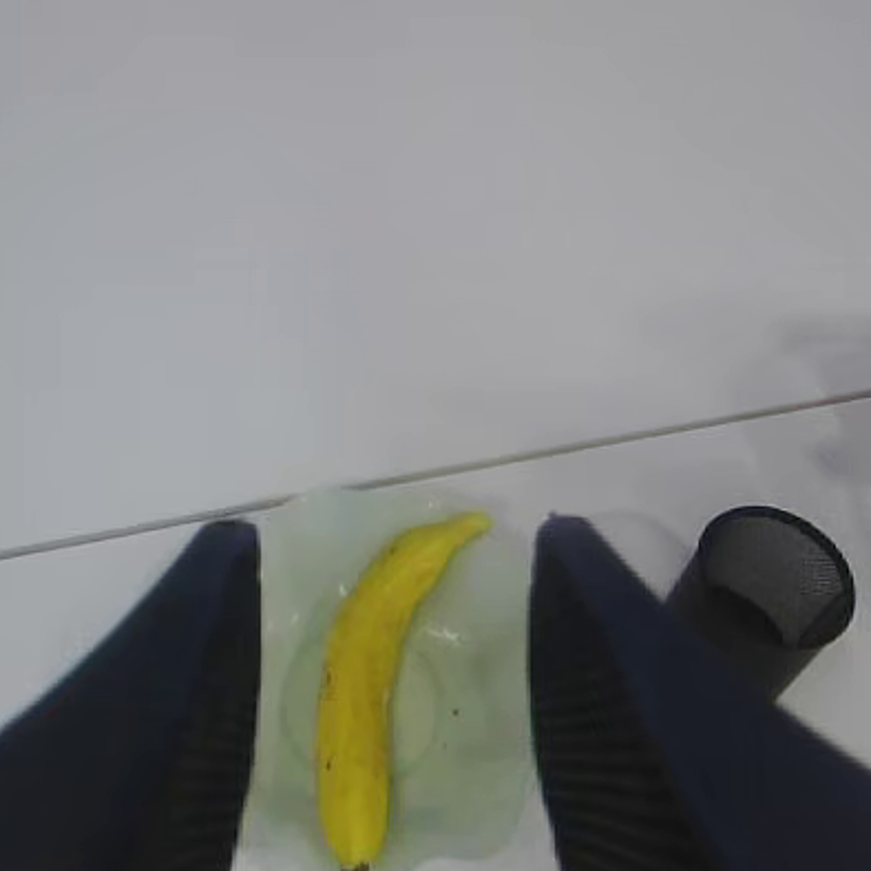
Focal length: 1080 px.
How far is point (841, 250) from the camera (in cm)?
88.1
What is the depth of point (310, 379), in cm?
76.9
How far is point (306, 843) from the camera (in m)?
0.54
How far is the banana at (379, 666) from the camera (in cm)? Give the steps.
Physical size ≈ 17.2 cm
Edge pixels: (324, 831), (427, 525)
Size in the image = √((427 − 324)² + (831 − 525)²) = 323 px
Depth = focal length × physical size / size in the image = 1080 × 17.2 / 323 = 57.5 cm
